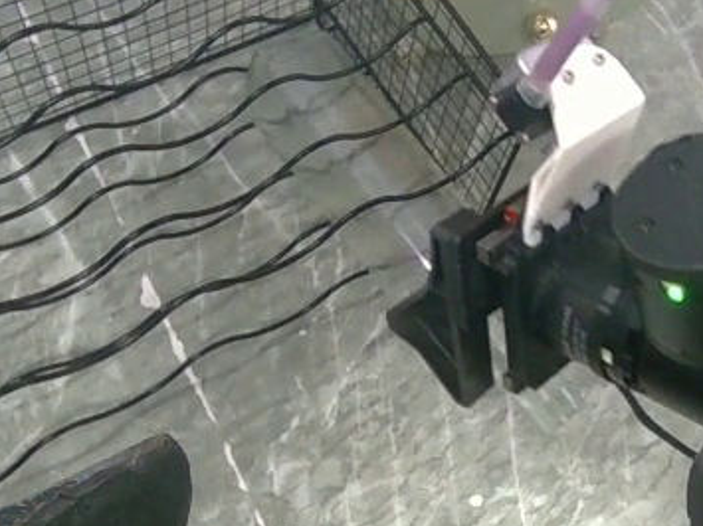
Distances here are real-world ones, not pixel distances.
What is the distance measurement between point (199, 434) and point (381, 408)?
0.106m

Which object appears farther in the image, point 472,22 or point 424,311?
point 472,22

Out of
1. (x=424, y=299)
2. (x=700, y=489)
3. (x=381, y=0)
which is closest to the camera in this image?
(x=700, y=489)

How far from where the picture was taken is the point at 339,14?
614 millimetres

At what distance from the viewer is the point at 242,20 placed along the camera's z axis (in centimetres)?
61.4

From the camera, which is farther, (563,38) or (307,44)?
(307,44)

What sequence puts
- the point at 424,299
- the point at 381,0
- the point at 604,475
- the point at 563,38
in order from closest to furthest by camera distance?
1. the point at 563,38
2. the point at 424,299
3. the point at 604,475
4. the point at 381,0

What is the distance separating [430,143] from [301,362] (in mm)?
179

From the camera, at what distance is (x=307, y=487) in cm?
49.1

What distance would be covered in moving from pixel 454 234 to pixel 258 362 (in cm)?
20.3

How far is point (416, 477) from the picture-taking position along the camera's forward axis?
49.8cm

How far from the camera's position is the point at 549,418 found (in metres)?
0.521

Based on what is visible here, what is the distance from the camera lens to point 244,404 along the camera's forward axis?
1.664ft

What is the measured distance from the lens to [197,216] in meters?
0.553

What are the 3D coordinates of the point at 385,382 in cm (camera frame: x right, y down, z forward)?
(2.1, 7.3, 52.1)

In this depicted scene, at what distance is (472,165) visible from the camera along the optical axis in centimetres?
56.0

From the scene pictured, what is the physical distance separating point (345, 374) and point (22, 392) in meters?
0.180

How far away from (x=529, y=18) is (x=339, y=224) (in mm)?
185

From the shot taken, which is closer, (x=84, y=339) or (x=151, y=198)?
(x=84, y=339)

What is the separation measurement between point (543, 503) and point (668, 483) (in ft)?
0.278

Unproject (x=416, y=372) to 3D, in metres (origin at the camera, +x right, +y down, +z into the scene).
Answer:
(0.041, 0.068, 0.525)

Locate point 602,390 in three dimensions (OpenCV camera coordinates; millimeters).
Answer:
(162, 82, 532)

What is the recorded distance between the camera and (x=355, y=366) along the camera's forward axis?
0.523 metres
